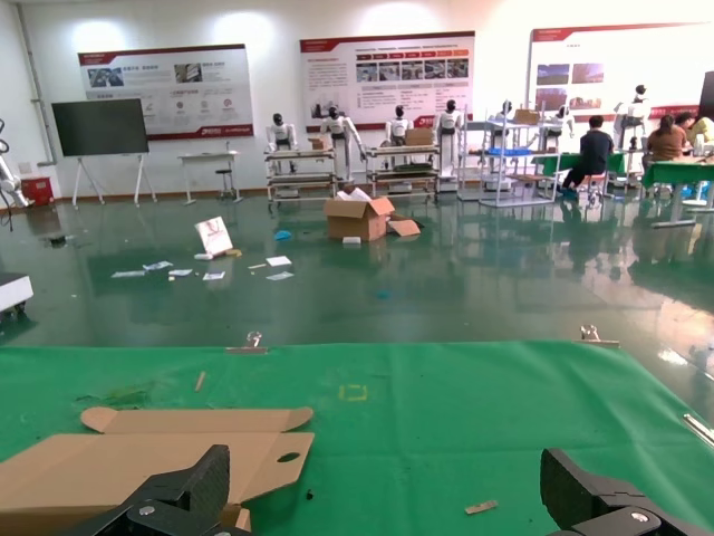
Question: How far away from the viewer does the holed lid seen at (x=144, y=457) sit?
Answer: 0.482 m

Question: Compute the depth of the surface at (x=580, y=404) in camera coordinates.
Answer: 0.574 m

Question: I want to know how far the holed lid seen at (x=144, y=457) is from the surface at (x=619, y=289).
Answer: 3.589 m

Question: what is distance of the surface at (x=596, y=371) to the camera
Answer: 0.649 m

Question: The surface at (x=292, y=469) and the surface at (x=190, y=383): how much farther off is the second one?
Answer: 0.237 m

